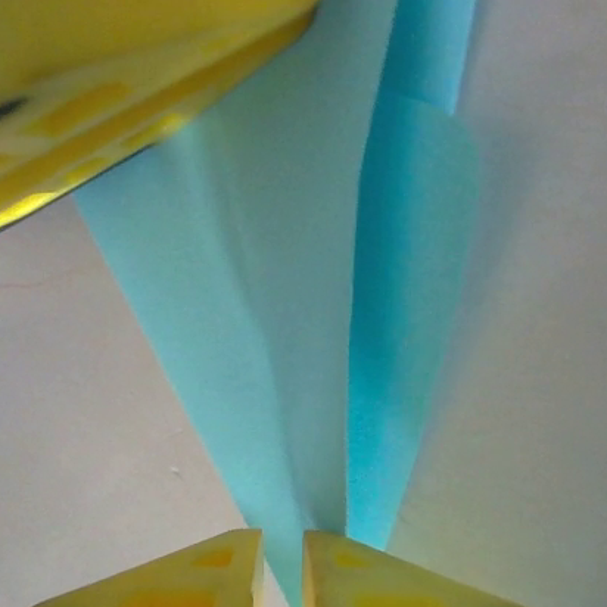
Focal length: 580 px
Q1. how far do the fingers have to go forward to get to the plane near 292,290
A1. 1.6 cm.

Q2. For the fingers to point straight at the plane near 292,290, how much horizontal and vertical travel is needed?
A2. 0.1 cm to the right and 4.0 cm up.

